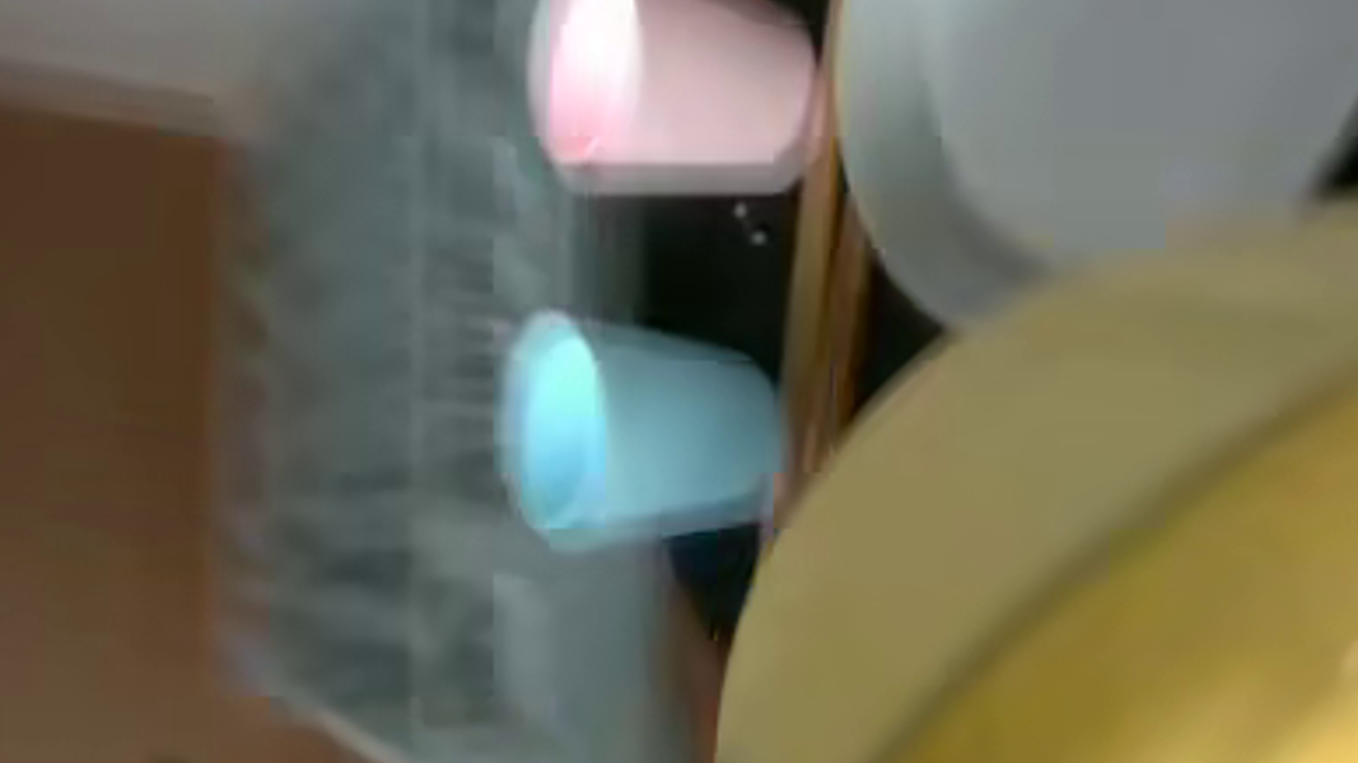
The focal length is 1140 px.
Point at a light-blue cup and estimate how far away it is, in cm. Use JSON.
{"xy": [642, 432], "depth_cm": 38.0}
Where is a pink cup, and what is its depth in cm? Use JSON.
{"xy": [673, 64], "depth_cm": 36.9}
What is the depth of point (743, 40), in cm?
38.6
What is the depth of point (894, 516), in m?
0.090
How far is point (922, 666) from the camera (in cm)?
7.1
